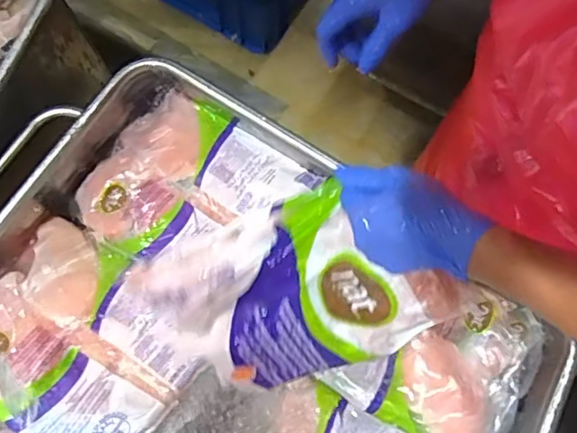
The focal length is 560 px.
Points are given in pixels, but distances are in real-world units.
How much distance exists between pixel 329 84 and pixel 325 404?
3.501 ft

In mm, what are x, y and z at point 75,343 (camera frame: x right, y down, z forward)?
(-256, 153, 678)

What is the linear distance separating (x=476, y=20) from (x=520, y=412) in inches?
23.35

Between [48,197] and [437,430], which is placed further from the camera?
[48,197]

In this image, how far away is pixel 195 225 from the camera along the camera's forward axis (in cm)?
73.5

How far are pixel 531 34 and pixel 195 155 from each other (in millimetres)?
545

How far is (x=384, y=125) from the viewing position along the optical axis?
143.3 centimetres

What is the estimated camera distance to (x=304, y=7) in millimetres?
1519

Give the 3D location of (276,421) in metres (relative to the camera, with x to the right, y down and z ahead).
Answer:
(-0.015, 0.254, 0.698)

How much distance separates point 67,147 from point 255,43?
828 mm

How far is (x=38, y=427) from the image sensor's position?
63.1 centimetres

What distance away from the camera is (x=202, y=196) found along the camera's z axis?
0.754m

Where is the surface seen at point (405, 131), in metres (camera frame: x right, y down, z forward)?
(0.296, -0.215, 1.422)

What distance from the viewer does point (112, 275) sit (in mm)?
728

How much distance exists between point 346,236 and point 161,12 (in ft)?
3.976

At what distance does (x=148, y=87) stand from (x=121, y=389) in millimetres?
405

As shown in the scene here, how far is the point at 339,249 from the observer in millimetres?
547

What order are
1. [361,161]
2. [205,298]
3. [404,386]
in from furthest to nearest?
[361,161] → [404,386] → [205,298]

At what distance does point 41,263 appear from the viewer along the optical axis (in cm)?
72.4

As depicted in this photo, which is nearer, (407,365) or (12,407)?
(12,407)

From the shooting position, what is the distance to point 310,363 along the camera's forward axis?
633 mm

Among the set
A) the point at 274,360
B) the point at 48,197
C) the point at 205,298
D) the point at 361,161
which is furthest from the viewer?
the point at 361,161

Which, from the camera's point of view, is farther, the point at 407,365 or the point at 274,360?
the point at 407,365
